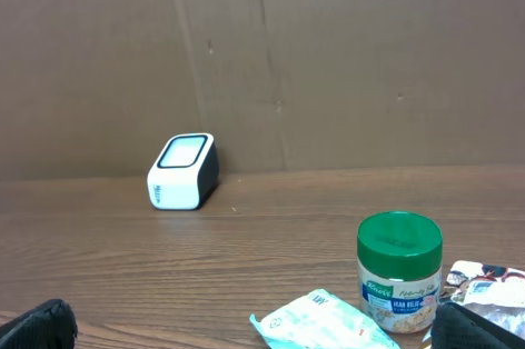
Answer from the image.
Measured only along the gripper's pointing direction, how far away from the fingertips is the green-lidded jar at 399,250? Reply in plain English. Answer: Roughly 15.8 centimeters ahead of the tips.
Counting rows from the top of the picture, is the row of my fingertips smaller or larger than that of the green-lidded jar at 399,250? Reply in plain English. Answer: The row number is larger for the fingertips.
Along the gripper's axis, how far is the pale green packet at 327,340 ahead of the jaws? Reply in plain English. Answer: I'd say 13.3 centimeters.
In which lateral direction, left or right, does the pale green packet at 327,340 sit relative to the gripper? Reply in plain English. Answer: Should be right.
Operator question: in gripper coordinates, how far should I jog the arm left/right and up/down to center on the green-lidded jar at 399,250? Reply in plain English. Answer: Shift 10.4 centimeters to the right and 8.6 centimeters down.
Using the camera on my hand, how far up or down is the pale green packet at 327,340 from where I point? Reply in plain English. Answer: You need 15.3 centimeters down.
